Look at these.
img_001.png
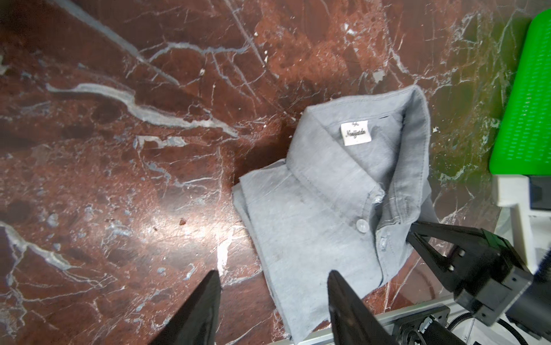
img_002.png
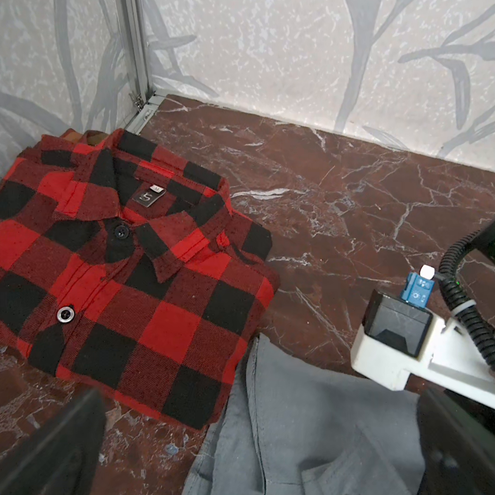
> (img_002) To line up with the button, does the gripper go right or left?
left
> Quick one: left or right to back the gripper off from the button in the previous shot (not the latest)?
left
